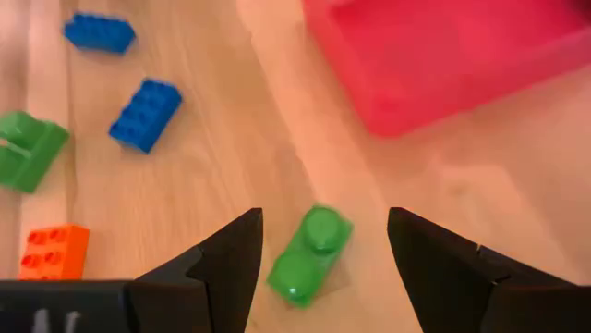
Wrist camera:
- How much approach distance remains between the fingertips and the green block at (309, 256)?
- That'd be 1.9 inches.
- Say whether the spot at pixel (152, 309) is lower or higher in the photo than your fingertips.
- The spot at pixel (152, 309) is lower in the photo.
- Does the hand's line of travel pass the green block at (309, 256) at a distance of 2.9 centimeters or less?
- No
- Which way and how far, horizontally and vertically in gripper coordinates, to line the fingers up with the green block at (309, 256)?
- It's 0.1 inches left and 2.1 inches down.
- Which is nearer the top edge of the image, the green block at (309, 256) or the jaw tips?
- The jaw tips are closer to the top edge than the green block at (309, 256).
